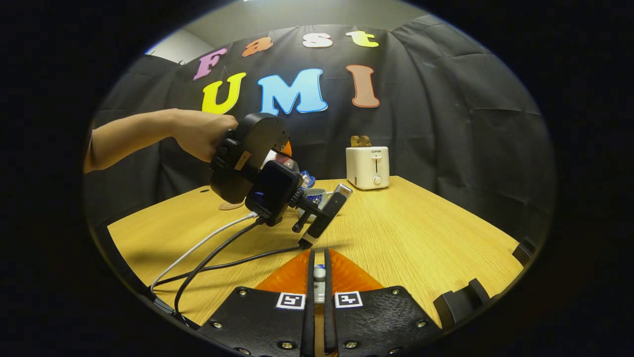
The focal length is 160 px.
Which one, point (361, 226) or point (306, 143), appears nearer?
point (361, 226)

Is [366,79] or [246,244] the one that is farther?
[366,79]

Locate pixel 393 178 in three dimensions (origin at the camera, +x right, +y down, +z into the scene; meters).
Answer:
(0.360, -0.023, 0.692)

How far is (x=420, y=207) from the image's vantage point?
0.34 meters

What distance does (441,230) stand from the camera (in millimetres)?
224

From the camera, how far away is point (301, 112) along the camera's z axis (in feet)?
2.23

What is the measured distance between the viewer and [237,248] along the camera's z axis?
242 mm

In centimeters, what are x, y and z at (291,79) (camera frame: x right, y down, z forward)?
(-13.4, -59.5, 64.1)

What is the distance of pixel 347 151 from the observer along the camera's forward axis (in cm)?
65.0

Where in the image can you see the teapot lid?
(320,272)

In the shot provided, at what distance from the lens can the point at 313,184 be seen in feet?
2.24

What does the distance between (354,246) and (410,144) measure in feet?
2.23

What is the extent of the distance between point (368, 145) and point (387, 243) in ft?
1.45

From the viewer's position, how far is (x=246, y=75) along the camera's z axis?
2.047ft

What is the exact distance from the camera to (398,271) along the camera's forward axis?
0.16 metres

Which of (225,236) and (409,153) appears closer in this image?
(225,236)

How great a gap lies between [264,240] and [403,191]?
46.3 cm

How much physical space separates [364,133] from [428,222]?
22.55 inches
